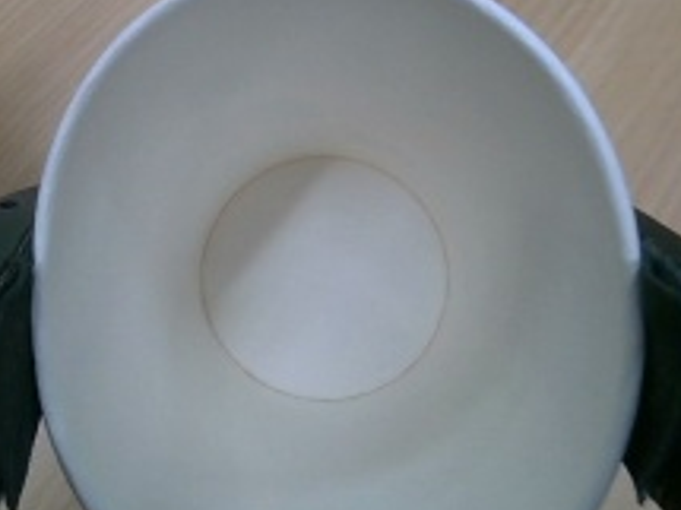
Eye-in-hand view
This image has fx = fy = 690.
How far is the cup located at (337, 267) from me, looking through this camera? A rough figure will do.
about 13 cm
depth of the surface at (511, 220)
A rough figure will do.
about 10 cm
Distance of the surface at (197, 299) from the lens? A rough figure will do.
about 13 cm
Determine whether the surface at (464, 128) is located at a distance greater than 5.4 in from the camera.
nope
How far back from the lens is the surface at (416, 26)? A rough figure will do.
about 9 cm
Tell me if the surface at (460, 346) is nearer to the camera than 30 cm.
yep
